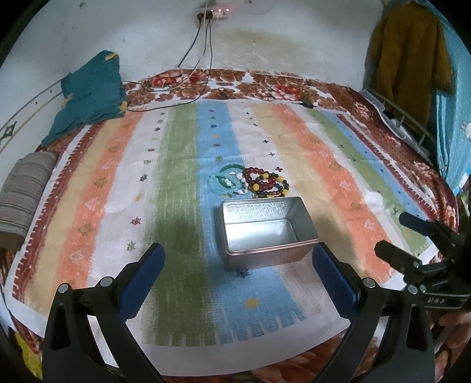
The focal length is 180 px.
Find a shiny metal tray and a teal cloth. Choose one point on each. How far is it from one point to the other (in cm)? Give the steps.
Shiny metal tray: pixel (267, 232), depth ≈ 32.5 cm
Teal cloth: pixel (102, 91), depth ≈ 56.6 cm
Difference across the image ≈ 89.1 cm
Depth difference = 56.6 − 32.5 = 24.1 cm
Straight-line distance = √(difference across the image² + depth difference²) = √(89.1² + 24.1²) = 92.3 cm
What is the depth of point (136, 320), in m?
0.185
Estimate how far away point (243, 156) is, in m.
0.465
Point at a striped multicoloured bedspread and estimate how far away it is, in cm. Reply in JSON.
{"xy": [129, 185], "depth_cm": 35.9}
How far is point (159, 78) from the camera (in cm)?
78.3
